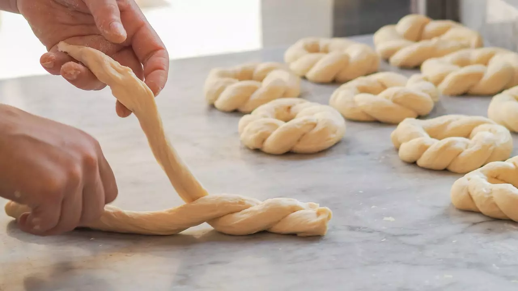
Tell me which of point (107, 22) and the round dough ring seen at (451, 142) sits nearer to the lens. Point (107, 22)
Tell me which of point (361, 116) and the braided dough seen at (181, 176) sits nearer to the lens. The braided dough seen at (181, 176)
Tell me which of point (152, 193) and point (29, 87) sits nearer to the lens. Point (152, 193)
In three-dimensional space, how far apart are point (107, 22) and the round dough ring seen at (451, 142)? 31.5 centimeters
